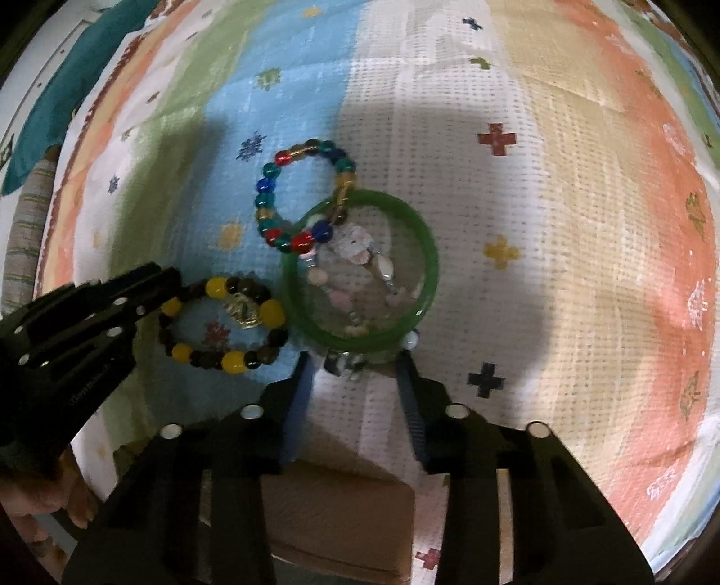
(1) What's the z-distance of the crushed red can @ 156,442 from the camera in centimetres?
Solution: not in frame
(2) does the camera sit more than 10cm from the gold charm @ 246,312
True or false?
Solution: true
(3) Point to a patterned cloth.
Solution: 562,189
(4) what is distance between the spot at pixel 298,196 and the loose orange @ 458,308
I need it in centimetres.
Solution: loose orange not visible
